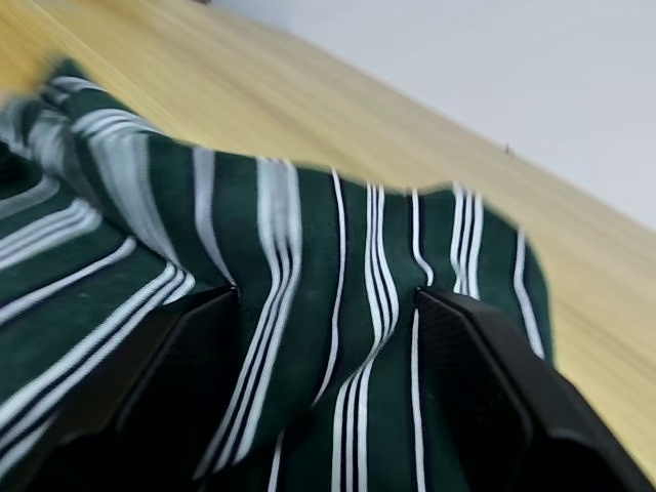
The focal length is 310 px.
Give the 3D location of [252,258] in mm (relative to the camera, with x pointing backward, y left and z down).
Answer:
(-96, 23, -2)

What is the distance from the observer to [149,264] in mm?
98

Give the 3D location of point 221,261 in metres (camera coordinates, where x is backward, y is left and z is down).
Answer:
(-0.096, 0.033, -0.001)

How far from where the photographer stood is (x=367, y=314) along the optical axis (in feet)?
0.319

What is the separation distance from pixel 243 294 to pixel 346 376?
0.125 feet

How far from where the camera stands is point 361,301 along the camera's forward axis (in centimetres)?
9.9

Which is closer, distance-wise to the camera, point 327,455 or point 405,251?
point 327,455

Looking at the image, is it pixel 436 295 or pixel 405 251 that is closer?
pixel 436 295

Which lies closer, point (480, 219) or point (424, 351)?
point (424, 351)

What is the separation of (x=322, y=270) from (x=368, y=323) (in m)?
0.022

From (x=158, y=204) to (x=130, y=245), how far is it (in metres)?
0.017

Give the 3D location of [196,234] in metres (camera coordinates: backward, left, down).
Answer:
(-0.097, 0.041, -0.009)

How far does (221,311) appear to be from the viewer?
0.079 meters

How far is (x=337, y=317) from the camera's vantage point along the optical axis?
94 mm

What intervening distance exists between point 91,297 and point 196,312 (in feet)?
0.135

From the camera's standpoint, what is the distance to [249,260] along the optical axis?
0.313ft

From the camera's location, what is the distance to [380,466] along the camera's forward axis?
0.077 m

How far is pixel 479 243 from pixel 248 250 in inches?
3.67

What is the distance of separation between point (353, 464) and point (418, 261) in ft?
0.238

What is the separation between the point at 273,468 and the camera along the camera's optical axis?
7.2 centimetres

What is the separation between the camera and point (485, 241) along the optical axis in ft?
0.425
